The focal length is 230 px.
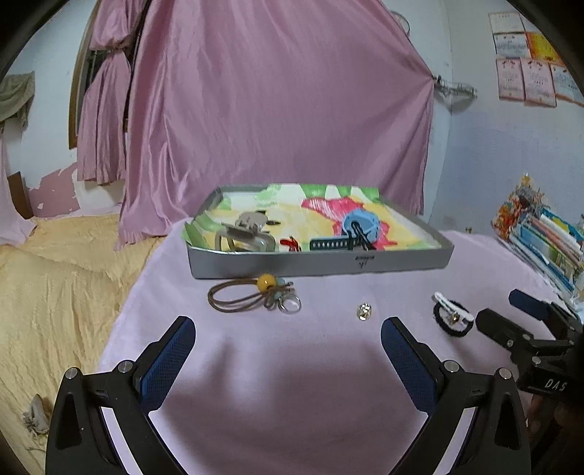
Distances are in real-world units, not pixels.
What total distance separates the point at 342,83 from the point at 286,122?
13.95 inches

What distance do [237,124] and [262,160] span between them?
0.684ft

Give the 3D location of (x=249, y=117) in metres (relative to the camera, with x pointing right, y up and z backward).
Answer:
(-0.175, 0.610, -0.854)

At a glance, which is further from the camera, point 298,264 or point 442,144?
point 442,144

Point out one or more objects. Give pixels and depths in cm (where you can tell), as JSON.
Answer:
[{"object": "pale pink cloth-covered table", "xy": [328, 365], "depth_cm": 14.7}, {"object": "small gold stud", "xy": [364, 311], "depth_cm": 19.5}, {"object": "clear ring", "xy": [289, 305]}, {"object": "yellow bead", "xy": [266, 282], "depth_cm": 19.3}]

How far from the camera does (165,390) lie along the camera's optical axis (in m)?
0.07

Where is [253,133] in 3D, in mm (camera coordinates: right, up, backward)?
(-158, 540, -890)

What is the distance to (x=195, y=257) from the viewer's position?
204mm

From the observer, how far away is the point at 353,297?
8.40 inches

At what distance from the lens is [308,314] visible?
7.50 inches

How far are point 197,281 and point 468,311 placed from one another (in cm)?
30.1

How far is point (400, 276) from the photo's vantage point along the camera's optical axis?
0.817ft

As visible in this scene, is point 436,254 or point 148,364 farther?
point 436,254

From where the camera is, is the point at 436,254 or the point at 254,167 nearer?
the point at 436,254

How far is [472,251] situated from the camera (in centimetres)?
33.8

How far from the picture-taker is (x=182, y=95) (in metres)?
0.72

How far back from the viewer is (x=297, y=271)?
22.9cm

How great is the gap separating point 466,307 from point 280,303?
223mm
